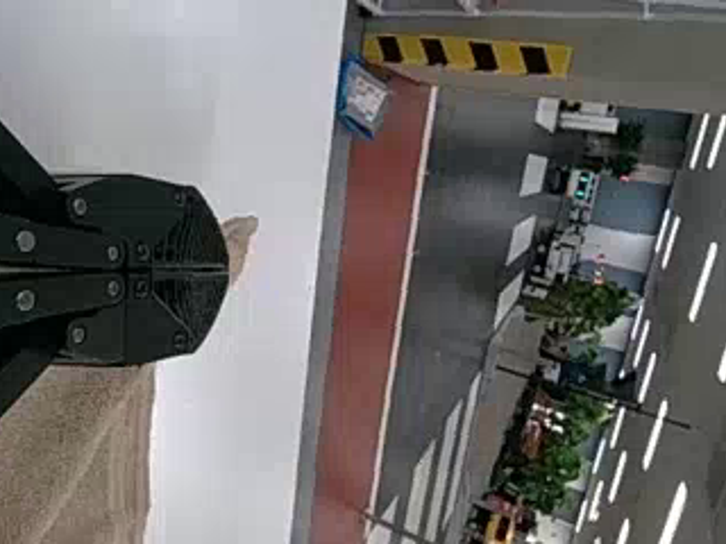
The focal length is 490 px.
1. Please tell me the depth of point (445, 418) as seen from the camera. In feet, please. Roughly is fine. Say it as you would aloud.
Seventeen feet
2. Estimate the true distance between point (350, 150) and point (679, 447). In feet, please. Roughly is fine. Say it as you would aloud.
Twenty-two feet
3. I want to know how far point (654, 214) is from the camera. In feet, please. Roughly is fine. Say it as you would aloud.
Forty-four feet
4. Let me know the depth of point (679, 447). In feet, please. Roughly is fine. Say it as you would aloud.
Twenty-one feet
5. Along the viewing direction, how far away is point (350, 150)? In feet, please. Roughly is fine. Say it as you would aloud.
Seven feet
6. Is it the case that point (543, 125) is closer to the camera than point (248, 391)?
Nope
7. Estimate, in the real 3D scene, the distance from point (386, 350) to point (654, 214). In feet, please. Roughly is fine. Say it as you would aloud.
Forty-three feet
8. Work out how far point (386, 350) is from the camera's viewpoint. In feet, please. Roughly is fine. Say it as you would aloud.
Ten feet
